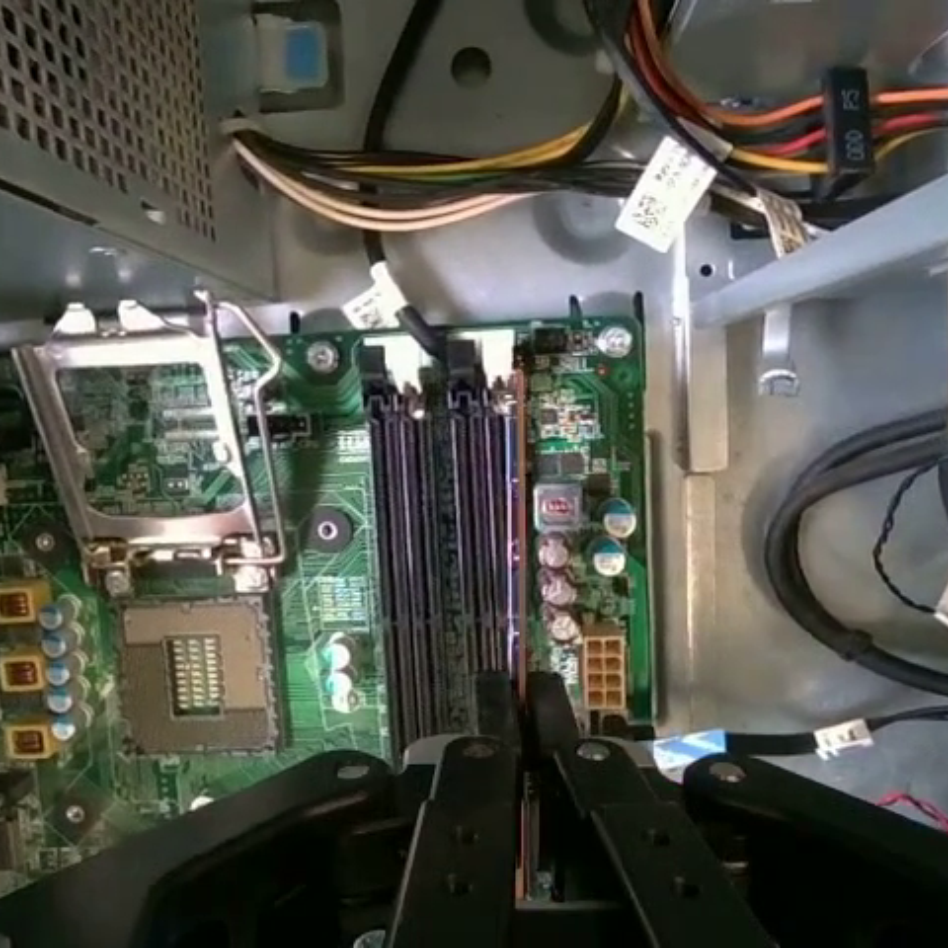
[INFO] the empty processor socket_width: 1.5 in
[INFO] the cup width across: no cup in this image
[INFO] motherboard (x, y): (170, 595)
